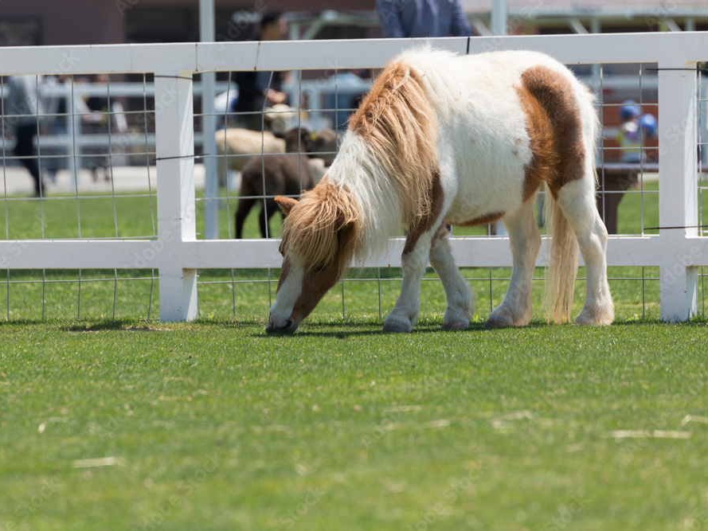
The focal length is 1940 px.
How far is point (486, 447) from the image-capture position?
487 centimetres

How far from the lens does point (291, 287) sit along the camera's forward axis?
8436mm

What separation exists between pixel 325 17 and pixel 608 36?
1068 inches

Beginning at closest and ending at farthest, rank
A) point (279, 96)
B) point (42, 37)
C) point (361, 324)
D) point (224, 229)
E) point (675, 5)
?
point (361, 324) < point (279, 96) < point (224, 229) < point (675, 5) < point (42, 37)

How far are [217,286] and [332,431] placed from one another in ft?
27.5

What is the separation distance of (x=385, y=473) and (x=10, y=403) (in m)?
2.04

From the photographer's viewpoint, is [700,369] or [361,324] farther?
[361,324]

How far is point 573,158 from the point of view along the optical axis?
944cm

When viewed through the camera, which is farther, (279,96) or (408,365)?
(279,96)

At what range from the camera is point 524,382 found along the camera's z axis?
21.3 ft

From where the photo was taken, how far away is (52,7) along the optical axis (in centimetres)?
4496

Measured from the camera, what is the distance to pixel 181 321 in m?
10.2

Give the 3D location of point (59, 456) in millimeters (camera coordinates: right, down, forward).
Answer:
(-744, 482, 4899)

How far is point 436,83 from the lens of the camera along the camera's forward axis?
28.7ft

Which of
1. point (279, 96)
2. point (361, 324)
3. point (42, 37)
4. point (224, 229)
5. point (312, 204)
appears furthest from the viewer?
point (42, 37)

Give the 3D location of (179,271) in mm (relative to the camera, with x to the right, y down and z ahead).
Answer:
(-912, 33, 10152)

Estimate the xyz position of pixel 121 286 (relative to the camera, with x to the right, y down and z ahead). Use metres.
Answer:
(-1.61, 0.14, 13.45)

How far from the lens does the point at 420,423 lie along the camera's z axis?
5380mm

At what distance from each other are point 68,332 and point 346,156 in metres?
1.87

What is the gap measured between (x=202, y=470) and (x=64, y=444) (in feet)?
2.14

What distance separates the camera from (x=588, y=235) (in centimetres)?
952

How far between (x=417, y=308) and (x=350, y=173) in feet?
3.38

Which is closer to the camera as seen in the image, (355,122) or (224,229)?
(355,122)
